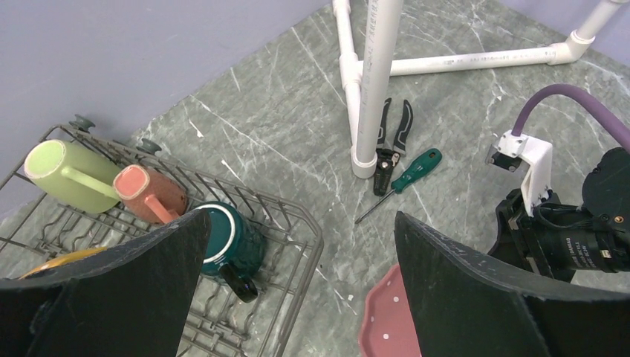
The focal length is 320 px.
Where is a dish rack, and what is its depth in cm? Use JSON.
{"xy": [232, 327], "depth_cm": 40.3}
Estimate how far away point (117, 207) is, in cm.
48.9
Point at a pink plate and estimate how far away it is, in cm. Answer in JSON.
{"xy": [388, 338], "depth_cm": 38.0}
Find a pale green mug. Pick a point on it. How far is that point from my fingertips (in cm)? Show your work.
Where the fingertips would meet: at (300, 218), depth ≈ 14.9 cm
Pale green mug: at (66, 169), depth ≈ 40.4 cm
Forward = object depth − fingertip depth = 40.4 − 14.9 = 25.5 cm
Right of the fingertips ≈ -30.9 cm
Down from the fingertips ≈ -3.2 cm
Distance = √(forward² + right² + down²) = √(25.5² + (-30.9)² + (-3.2)²) = 40.2 cm
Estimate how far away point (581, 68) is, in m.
0.529
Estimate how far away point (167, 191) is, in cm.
43.0
